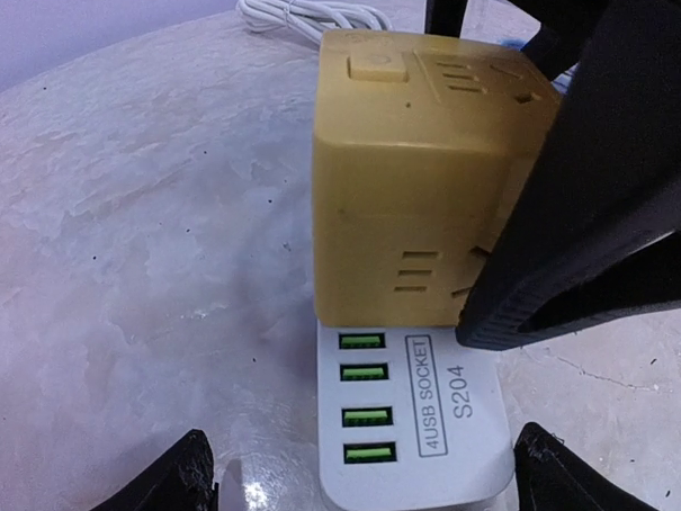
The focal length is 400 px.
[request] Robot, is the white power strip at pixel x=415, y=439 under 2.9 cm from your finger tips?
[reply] yep
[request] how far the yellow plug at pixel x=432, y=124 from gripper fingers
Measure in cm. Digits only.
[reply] 7.9
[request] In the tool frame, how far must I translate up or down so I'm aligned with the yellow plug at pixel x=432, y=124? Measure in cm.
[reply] up by 7.8
